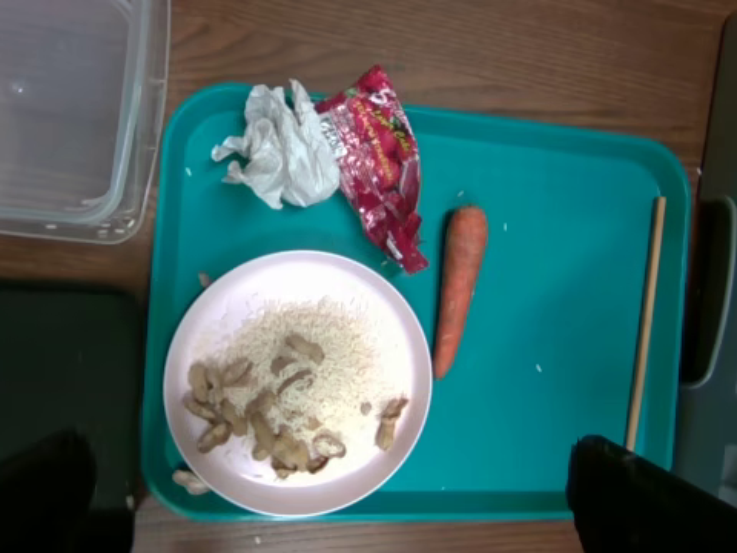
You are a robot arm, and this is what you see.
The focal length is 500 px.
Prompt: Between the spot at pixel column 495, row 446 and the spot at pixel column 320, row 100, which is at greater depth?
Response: the spot at pixel column 495, row 446

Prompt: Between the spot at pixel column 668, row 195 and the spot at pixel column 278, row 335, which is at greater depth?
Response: the spot at pixel column 668, row 195

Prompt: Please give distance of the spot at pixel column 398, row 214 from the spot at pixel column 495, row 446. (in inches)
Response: 7.8 inches

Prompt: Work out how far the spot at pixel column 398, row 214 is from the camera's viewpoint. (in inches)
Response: 13.8 inches

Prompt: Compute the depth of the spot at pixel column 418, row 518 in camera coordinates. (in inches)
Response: 14.7 inches

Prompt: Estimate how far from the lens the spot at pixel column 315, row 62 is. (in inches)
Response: 14.5 inches

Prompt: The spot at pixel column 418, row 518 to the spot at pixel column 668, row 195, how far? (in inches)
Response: 13.0 inches

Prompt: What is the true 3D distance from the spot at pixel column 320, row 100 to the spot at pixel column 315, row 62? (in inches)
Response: 1.7 inches

